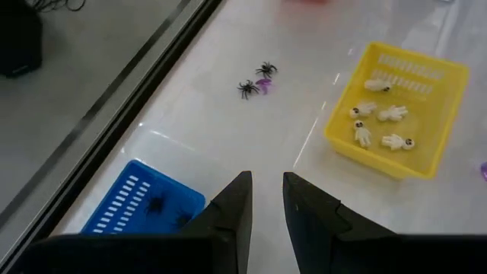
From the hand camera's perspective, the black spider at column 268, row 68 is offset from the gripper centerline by 2.7 cm up.
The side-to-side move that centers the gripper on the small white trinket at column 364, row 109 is 14.4 cm right.
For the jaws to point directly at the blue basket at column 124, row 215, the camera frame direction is down.
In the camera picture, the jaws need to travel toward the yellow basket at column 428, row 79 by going up.
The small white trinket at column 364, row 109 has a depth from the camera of 32.2 cm.
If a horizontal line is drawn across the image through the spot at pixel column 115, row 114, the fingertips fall below it.
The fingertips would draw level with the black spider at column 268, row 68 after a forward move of 30.9 cm.
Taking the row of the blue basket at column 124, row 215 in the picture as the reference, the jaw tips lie above it.
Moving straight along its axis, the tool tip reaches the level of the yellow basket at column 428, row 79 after 21.6 cm.
